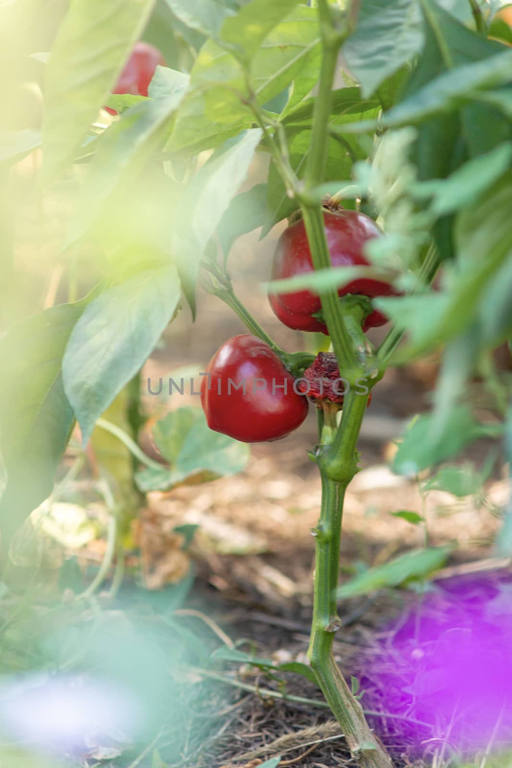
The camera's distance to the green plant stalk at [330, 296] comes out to 326 millimeters.
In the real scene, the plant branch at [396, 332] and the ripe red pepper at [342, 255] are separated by 36 millimeters, point to point.
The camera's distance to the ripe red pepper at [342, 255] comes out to 363 millimeters.
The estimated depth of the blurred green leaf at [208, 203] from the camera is 312 millimeters.
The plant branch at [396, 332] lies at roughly 347 millimeters from the camera.
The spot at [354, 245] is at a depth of 363 millimeters.
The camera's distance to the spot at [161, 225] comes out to 357 millimeters.
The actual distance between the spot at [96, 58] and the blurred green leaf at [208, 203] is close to 55 millimeters.
